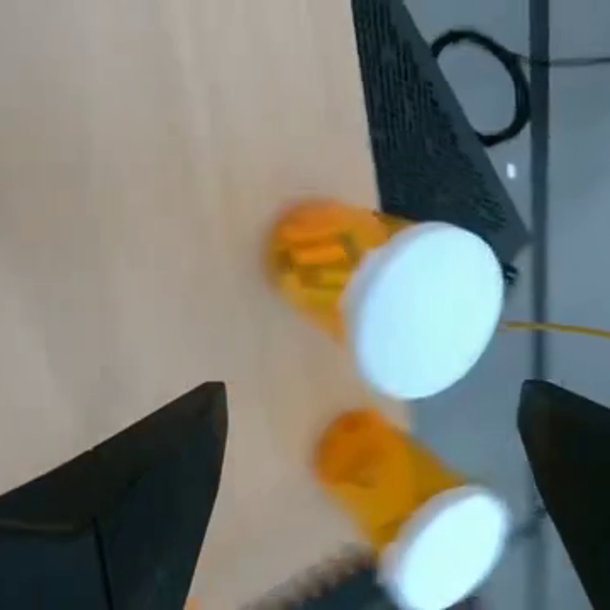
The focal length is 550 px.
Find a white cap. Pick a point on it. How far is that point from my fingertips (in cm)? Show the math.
Where the fingertips would meet: pixel (372, 400), depth ≈ 10.9 cm
White cap: pixel (424, 293), depth ≈ 13.1 cm
Forward = object depth - fingertip depth = 13.1 - 10.9 = 2.2 cm
Right of the fingertips ≈ 1.5 cm
Down from the fingertips ≈ -2.2 cm
Straight-line distance = √(forward² + right² + down²) = √(2.2² + 1.5² + (-2.2)²) = 3.5 cm
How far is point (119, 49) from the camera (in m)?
0.139
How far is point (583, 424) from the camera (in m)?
0.084
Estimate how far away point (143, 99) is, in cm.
14.5
